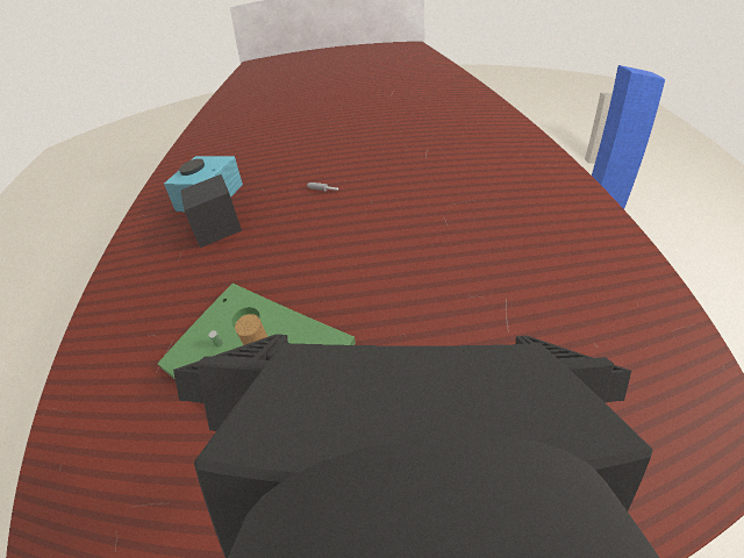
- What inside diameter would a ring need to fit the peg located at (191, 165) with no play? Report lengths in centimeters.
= 3.8
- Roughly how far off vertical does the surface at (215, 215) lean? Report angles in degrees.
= 0
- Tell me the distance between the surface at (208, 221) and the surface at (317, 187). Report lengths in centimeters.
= 15.2
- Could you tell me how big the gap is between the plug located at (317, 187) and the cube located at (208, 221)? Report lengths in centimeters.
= 10.4
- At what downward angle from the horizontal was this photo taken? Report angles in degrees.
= 46
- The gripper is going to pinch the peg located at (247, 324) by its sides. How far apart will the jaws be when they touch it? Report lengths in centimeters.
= 1.8
